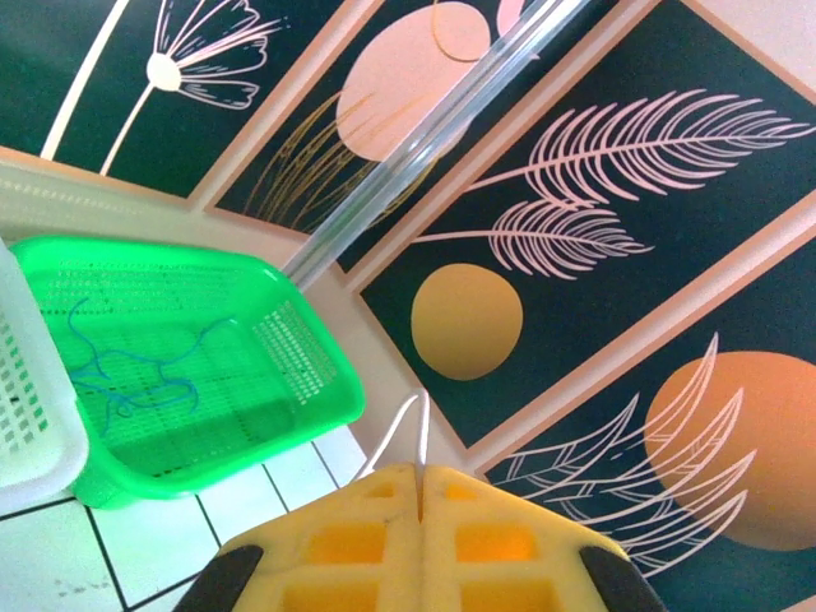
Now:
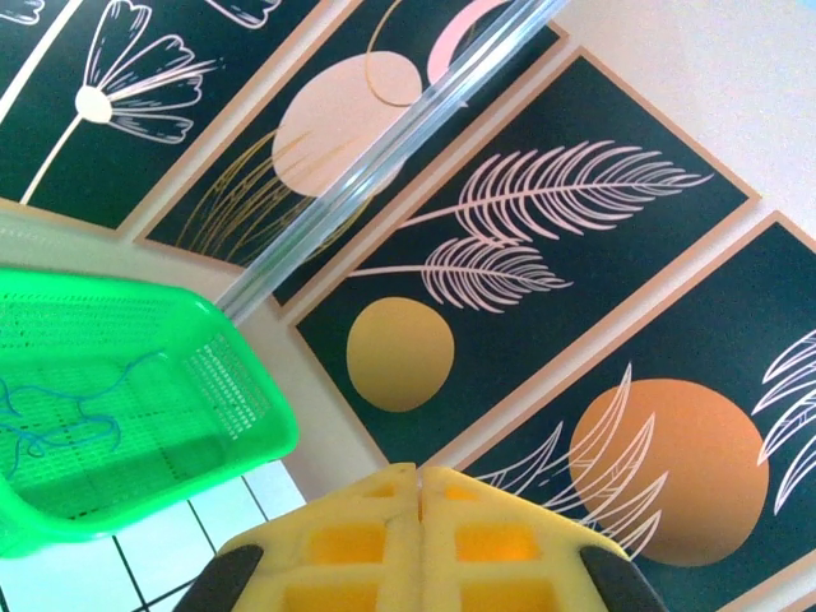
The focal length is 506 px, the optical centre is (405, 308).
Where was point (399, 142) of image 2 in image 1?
[466, 100]
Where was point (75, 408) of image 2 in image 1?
[156, 372]
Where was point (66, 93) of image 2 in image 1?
[138, 61]
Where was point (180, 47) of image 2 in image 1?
[245, 8]
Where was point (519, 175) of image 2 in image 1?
[596, 131]
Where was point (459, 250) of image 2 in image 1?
[529, 214]
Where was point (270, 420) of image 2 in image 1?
[337, 386]
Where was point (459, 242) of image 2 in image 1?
[529, 206]
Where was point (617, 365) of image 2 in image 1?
[702, 335]
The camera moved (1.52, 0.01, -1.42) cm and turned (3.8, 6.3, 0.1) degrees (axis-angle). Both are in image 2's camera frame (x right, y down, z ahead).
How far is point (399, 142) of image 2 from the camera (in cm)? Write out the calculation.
Same point in image 1: (466, 100)
Lens distortion: small
Corrected for the turn = (466, 100) rotated by (-3.8, -6.3, -0.1) degrees = (409, 140)
Parallax in x = 409 − 399 = 10 px
Pixels from centre = 409 − 405 = 4 px
Depth = (focal length × move right − pixels from centre × move ahead) ÷ parallax = (506 × 1.52 − 4 × (-1.42)) ÷ 10 = (769.12 − (-5.68)) ÷ 10 = 774.8 ÷ 10 = 77.5 cm
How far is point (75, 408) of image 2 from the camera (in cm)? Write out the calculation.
Same point in image 1: (156, 372)
Lens distortion: small
Corrected for the turn = (156, 372) rotated by (-3.8, -6.3, -0.1) degrees = (79, 412)
Parallax in x = 79 − 75 = 4 px, too small to triangulate
Depth by eye ≈ 52.8 cm
